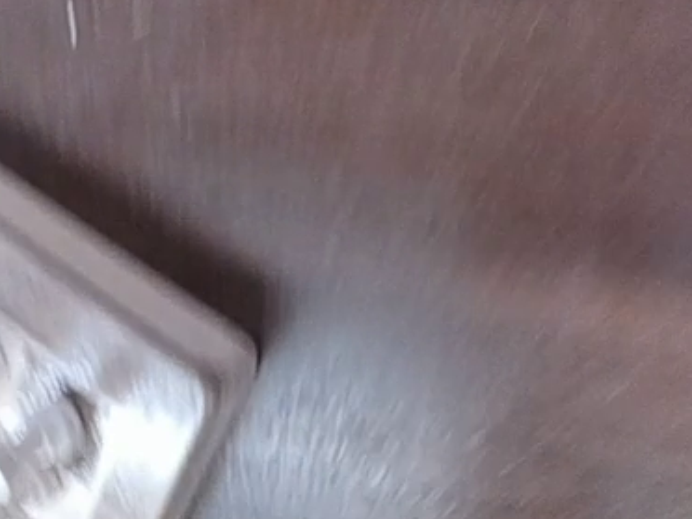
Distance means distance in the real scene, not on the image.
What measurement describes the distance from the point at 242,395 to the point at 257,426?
1.1cm

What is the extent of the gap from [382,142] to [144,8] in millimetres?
72

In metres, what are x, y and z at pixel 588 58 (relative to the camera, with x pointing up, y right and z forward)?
(0.044, 0.052, 0.126)

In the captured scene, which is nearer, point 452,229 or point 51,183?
point 452,229

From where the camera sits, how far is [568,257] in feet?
0.447

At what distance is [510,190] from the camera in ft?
0.448

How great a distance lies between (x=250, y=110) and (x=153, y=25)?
36 millimetres

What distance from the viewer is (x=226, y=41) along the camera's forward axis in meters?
0.146

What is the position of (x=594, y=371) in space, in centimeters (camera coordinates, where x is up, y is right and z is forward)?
(-2.6, 5.9, 14.0)

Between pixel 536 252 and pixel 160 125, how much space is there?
0.098 meters

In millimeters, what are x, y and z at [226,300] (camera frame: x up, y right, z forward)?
(-10, -31, 162)

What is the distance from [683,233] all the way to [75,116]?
0.517 ft

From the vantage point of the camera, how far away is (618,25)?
122mm

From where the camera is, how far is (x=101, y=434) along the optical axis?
0.153 m

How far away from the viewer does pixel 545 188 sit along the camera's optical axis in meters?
0.134

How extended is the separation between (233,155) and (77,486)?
4.03 inches

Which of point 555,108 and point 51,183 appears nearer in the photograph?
point 555,108

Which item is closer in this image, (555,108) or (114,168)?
(555,108)

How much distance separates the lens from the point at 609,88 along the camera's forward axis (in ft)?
0.412

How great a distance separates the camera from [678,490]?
0.140 metres

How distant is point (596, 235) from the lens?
0.438 ft
